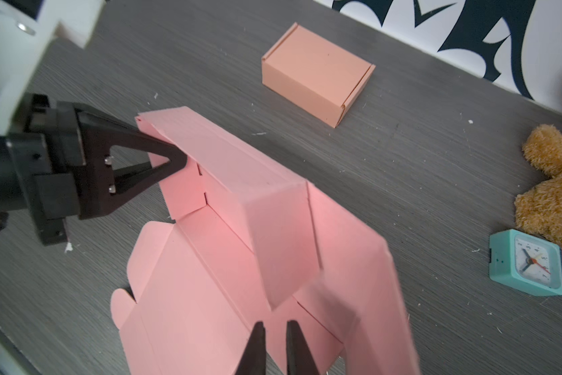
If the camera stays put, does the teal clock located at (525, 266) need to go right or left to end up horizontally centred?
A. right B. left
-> B. left
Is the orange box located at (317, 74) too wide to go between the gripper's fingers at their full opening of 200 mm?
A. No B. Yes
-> A. No
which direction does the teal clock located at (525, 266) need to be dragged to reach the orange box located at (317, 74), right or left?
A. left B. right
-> A. left
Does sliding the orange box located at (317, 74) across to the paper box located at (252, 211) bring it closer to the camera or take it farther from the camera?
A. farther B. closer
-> B. closer
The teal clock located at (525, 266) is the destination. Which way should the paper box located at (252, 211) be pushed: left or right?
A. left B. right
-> B. right
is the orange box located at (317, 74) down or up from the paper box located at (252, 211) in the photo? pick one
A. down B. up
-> B. up
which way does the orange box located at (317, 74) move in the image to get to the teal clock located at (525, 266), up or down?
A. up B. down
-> B. down
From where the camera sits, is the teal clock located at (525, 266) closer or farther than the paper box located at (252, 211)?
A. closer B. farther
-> B. farther
